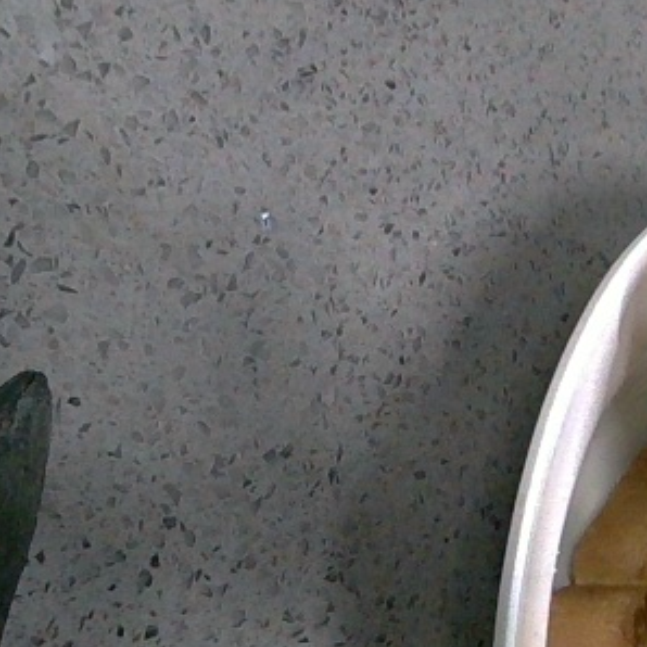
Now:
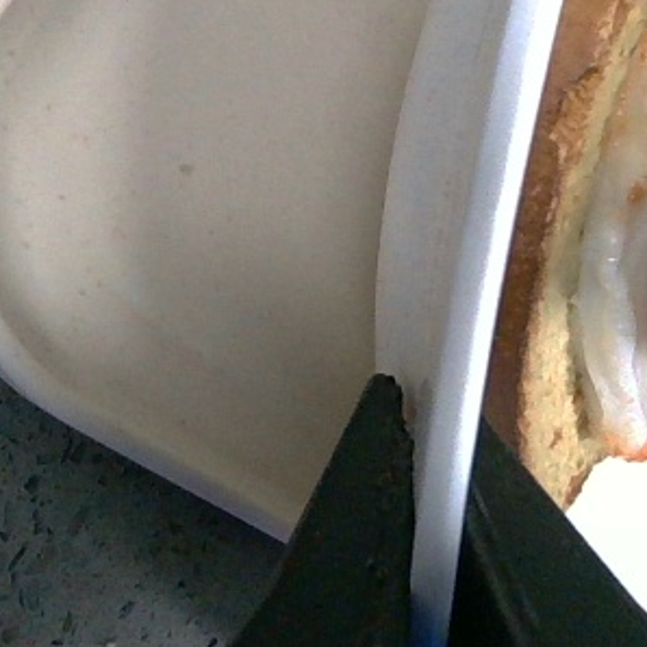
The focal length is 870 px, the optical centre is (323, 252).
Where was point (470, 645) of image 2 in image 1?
on the gripper
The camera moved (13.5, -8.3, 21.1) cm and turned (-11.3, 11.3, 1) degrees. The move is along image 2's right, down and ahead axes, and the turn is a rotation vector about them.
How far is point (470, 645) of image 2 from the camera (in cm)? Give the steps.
Same point in image 1: it moves with the camera, so can't triangulate
Depth by eye ≈ 7.3 cm
